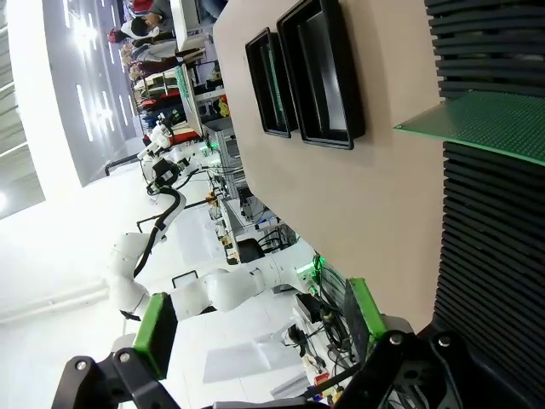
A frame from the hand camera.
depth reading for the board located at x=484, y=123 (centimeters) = 11.9
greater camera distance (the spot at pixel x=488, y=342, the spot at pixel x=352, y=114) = spot at pixel x=352, y=114
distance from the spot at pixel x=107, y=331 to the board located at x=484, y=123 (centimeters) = 442.4
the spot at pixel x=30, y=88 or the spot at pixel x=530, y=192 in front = spot at pixel x=530, y=192
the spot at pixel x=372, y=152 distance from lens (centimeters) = 34.3
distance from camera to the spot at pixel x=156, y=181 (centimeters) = 91.1
